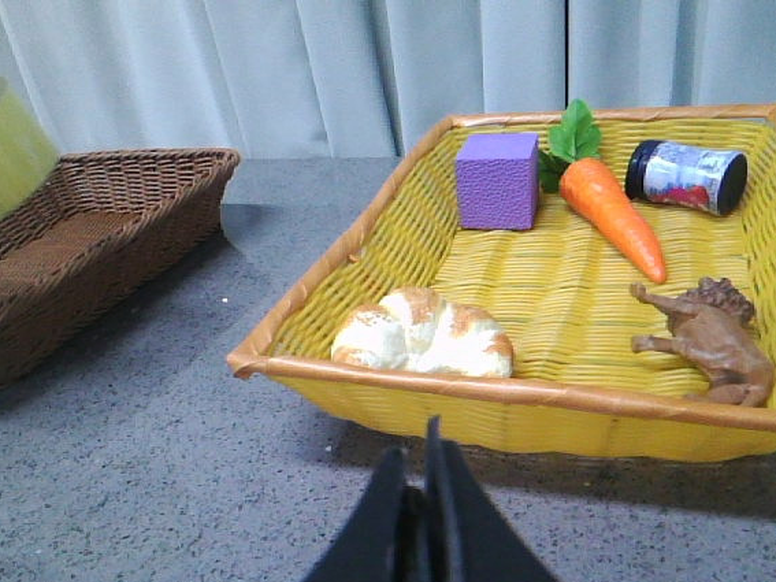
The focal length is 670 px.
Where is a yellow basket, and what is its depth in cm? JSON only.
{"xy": [582, 396], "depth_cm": 27.7}
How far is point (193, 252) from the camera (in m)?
0.62
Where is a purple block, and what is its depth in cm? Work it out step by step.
Position in the image: (497, 165)
Edge pixels: (496, 134), (496, 228)
Apparent size = 228 − 134 = 94 px
True size ≈ 7.7 cm
Depth = focal length × true size ÷ apparent size = 670 × 7.7 ÷ 94 = 54.9 cm
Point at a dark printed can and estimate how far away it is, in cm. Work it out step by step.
Position in the image: (667, 171)
Edge pixels: (681, 204), (692, 147)
Apparent size = √((692 − 681)² + (204 − 147)²) = 58 px
True size ≈ 4.4 cm
Depth = focal length × true size ÷ apparent size = 670 × 4.4 ÷ 58 = 50.8 cm
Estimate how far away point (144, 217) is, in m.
0.52
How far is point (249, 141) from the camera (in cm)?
84.4
